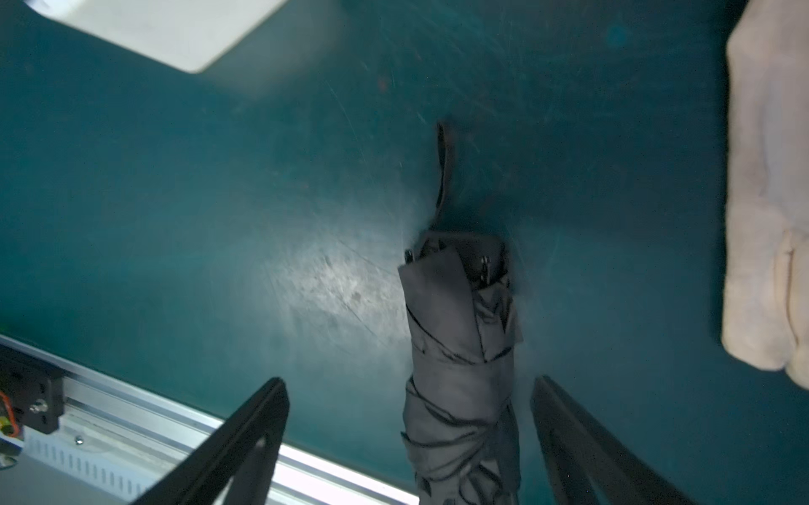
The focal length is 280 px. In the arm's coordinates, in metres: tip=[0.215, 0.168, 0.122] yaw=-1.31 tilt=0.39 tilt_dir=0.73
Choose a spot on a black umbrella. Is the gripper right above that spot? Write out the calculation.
Black umbrella: at (459, 341)
Spot straight below the gripper: (433, 330)
Offset right in the image: about 0.013 m
Offset up in the image: about -0.003 m
Image right, in the arm's axes = (cos(yaw), sin(yaw)) = (cos(-1.31), sin(-1.31)) = (0.258, -0.966)
Image up, in the arm's axes = (-sin(yaw), cos(yaw)) = (0.966, 0.258)
Move = offset right * image right + offset up * image up = 0.013 * (0.258, -0.966) + (-0.003) * (0.966, 0.258) = (0.000, -0.013) m
Goal = tip + move = (0.215, 0.168) + (0.000, -0.013) = (0.215, 0.155) m
Distance to move = sqrt(0.000^2 + (-0.013)^2) = 0.013 m
Lined up (within 0.02 m)? 0.013 < 0.02, so yes
